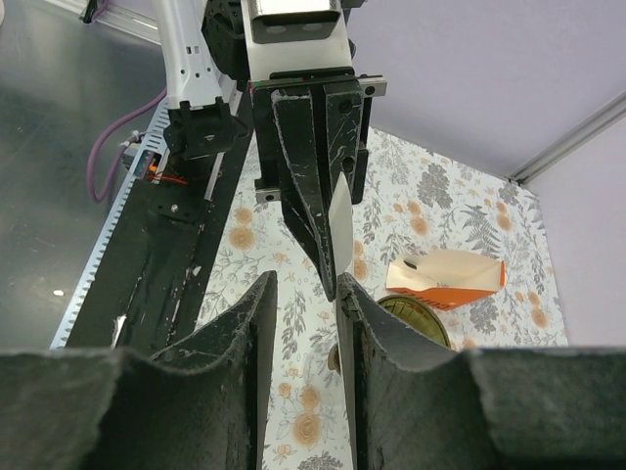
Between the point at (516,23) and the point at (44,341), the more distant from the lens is the point at (516,23).
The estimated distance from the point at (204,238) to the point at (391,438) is 554 millimeters.
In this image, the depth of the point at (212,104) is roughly 503 millimeters.
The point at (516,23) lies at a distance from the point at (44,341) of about 872 millimeters.
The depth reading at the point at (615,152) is 772 millimeters.
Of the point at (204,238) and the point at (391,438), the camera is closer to the point at (391,438).
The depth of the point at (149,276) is 525 millimeters.
